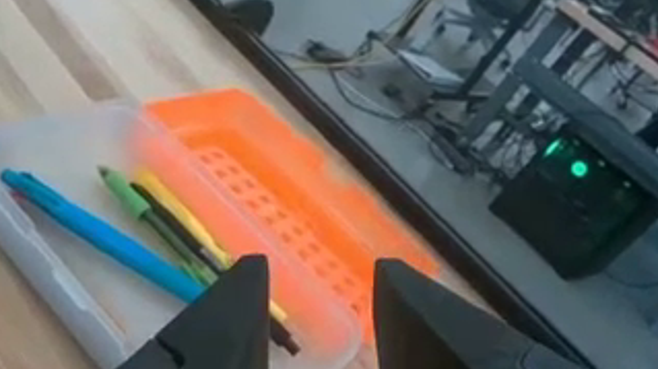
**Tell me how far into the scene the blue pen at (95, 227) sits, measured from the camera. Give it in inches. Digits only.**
14.1

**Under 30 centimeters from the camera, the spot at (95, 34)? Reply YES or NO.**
NO

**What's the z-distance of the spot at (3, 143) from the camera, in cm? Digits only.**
34.9

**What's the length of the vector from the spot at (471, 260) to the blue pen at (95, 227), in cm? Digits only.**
33.2

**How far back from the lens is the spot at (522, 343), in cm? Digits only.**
7.8

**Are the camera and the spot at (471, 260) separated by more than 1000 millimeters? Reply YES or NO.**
NO

